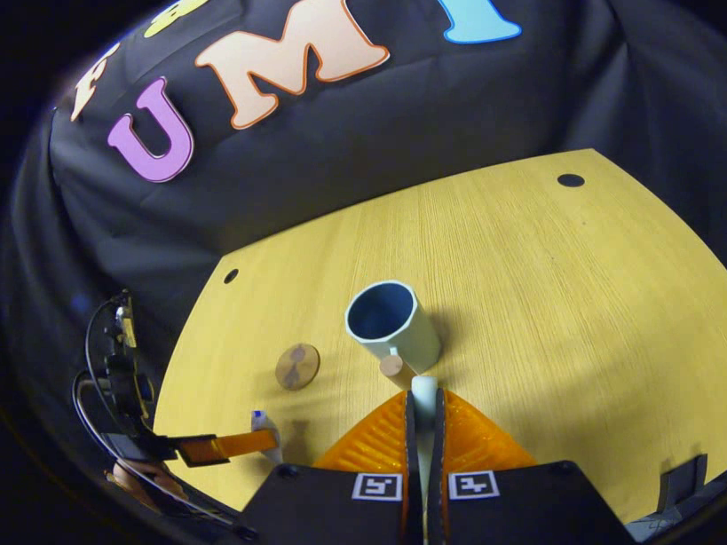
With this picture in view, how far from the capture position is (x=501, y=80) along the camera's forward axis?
40.4 cm

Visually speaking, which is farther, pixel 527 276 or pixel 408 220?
pixel 408 220

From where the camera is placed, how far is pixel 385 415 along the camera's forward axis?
4.36 inches

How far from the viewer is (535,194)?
40.9 centimetres

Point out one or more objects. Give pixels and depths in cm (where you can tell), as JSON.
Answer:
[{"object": "cup", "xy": [392, 327]}, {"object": "coaster", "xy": [297, 365], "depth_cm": 39.0}, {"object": "toothbrush", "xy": [424, 388], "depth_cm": 12.8}, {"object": "yellow wooden table", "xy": [584, 323], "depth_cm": 23.1}, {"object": "toothpaste", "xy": [259, 422], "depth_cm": 26.9}]

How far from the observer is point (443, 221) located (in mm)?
471

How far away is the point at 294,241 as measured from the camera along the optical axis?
2.229ft

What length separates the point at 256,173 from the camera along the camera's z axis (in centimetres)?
63.3

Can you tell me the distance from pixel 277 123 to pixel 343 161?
190mm

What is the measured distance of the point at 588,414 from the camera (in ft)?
0.55

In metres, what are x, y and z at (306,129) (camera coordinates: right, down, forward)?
(-0.141, -0.351, 0.547)

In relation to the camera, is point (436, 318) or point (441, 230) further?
point (441, 230)

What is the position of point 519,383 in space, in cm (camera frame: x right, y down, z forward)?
(14.8, 12.6, 22.9)

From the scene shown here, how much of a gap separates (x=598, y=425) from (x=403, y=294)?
0.811ft

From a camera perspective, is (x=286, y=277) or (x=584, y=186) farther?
(x=286, y=277)

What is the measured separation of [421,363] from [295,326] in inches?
9.80

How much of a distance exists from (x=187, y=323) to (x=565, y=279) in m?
0.84

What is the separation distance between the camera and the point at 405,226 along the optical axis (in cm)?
51.2
